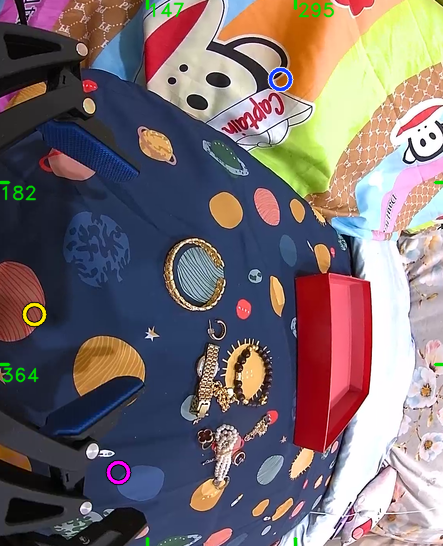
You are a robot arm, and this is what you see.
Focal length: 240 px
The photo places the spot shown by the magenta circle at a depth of 121 mm.
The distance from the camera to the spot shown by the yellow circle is 109 mm.
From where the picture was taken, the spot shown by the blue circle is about 194 mm away.
